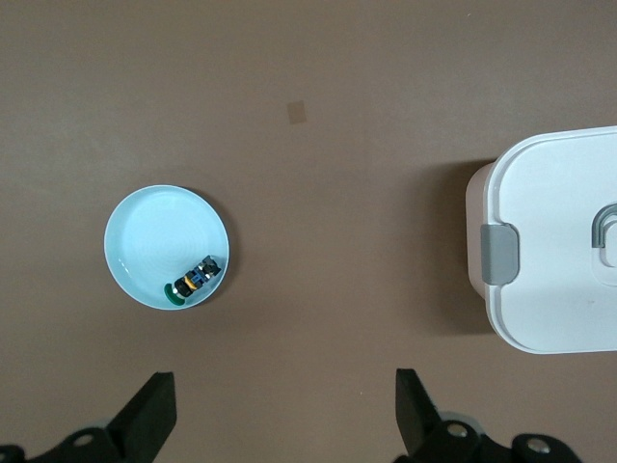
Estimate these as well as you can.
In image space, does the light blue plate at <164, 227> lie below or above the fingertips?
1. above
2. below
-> 1
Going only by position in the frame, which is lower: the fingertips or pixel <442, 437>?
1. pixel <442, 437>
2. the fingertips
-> 1
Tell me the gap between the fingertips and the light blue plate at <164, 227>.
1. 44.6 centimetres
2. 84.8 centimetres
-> 1
